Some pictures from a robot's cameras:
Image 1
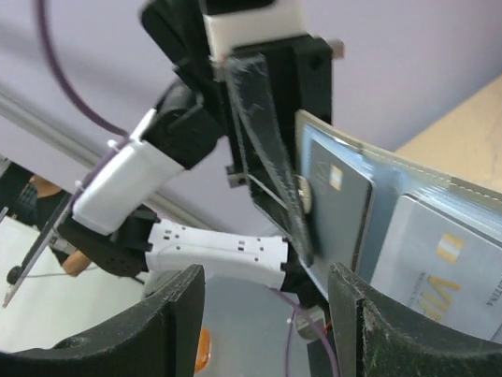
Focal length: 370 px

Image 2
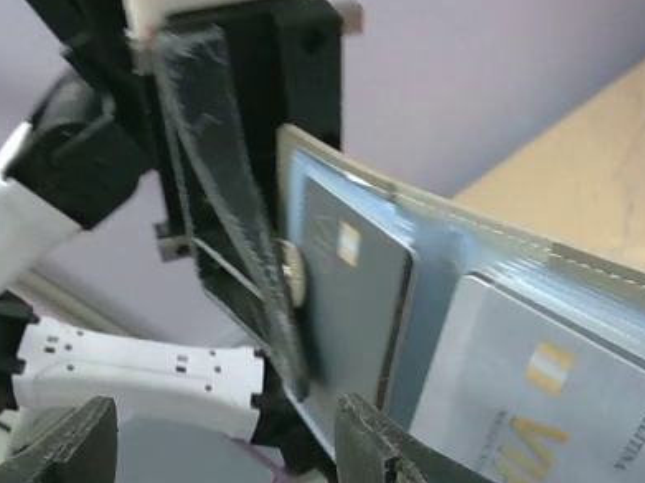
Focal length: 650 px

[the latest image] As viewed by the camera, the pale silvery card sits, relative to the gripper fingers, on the right.
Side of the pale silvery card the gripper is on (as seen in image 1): left
